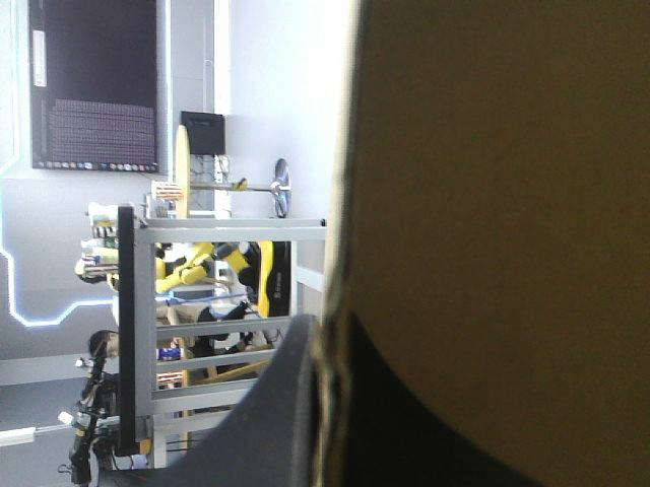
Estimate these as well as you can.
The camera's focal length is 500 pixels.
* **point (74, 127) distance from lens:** 4.7 m.
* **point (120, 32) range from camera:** 4.7 m.
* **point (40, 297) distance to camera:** 4.9 m.
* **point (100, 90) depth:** 4.7 m.
